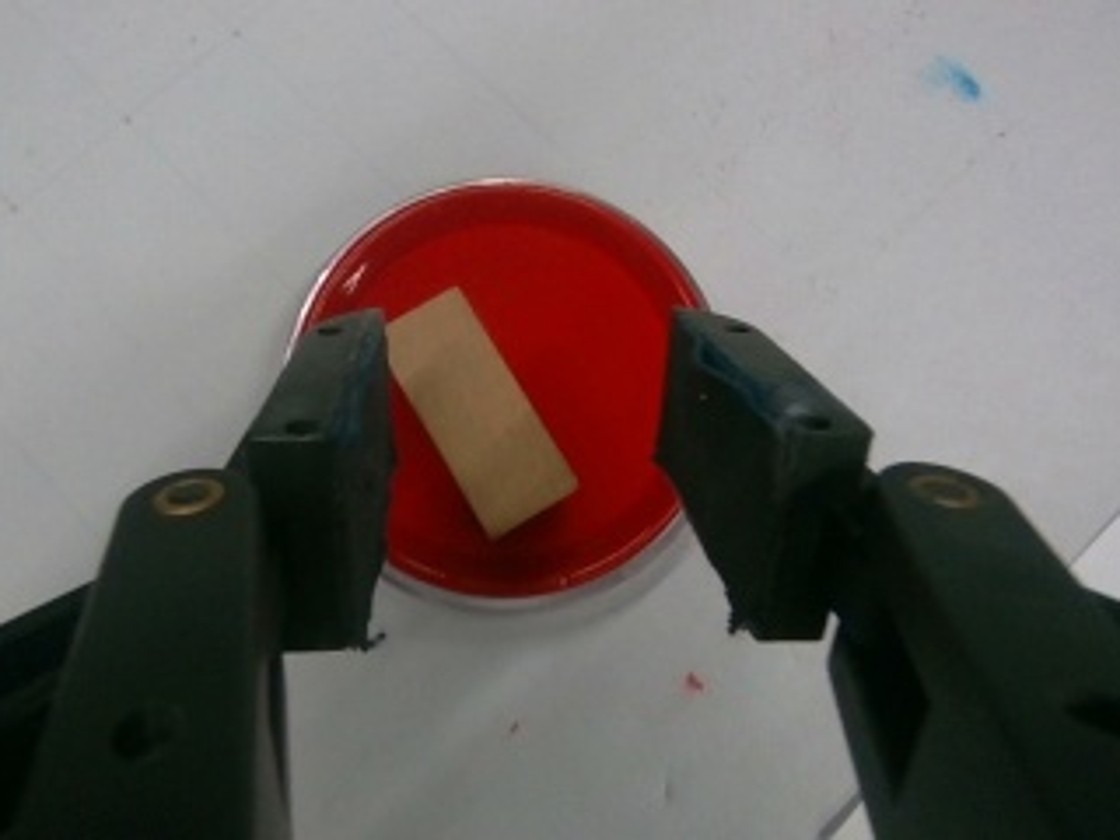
To grasp the small tan block, the gripper must open about 1.5cm.
Measured along its longest side, the small tan block is about 3.3cm.
